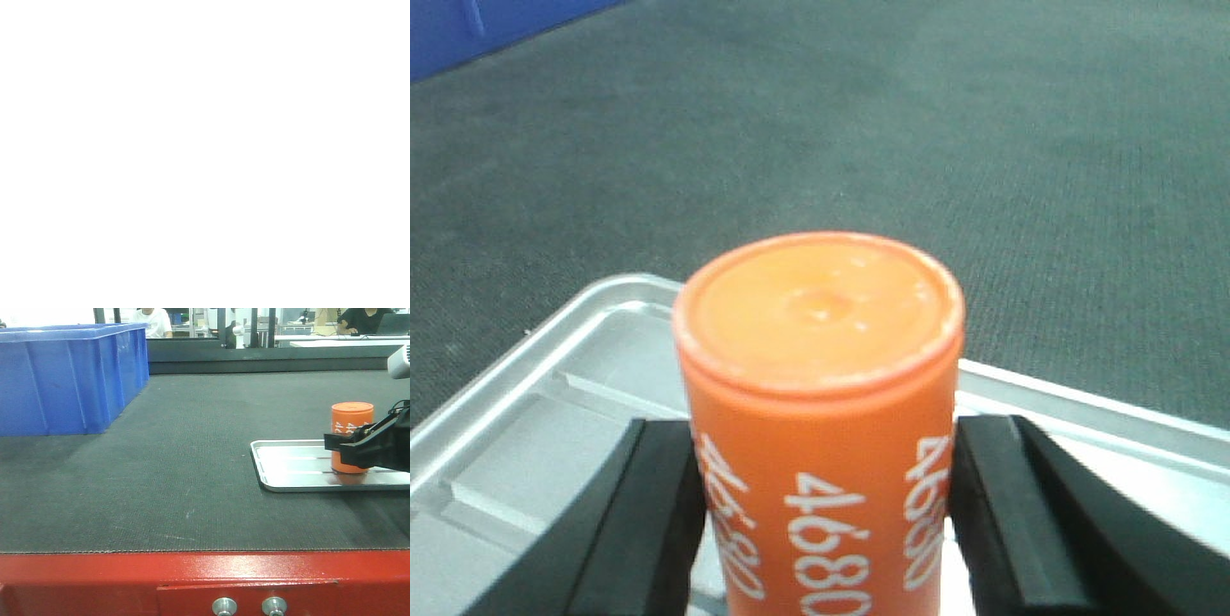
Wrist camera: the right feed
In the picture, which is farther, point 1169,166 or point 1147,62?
point 1147,62

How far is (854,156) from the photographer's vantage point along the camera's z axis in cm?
32.5

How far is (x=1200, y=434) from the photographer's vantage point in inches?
6.71

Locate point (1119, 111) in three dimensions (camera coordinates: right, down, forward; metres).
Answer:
(0.176, -0.103, 0.375)

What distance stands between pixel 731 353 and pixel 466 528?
0.384 feet

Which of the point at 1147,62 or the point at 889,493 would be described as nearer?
the point at 889,493

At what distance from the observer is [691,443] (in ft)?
0.329

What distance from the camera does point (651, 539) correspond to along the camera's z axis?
0.080 metres

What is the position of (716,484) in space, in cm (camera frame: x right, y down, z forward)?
(-1.4, 2.7, 8.9)

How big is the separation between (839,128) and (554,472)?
24.6 centimetres

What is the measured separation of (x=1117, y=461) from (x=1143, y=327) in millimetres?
66

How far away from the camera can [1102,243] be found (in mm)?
261

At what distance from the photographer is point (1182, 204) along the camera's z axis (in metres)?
0.286

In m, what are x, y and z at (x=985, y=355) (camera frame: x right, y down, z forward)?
(0.054, 0.022, 0.208)

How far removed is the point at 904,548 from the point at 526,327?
171mm

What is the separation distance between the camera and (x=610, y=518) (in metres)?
0.085

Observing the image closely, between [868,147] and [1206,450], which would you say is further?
[868,147]

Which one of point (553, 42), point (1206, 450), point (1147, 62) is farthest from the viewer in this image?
point (553, 42)

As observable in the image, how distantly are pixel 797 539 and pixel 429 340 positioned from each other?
17.8cm

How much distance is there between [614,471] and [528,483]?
8.7cm

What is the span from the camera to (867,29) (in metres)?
0.515

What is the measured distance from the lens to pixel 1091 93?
398mm

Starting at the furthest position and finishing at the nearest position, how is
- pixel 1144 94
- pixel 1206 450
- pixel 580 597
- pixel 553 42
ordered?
pixel 553 42 → pixel 1144 94 → pixel 1206 450 → pixel 580 597
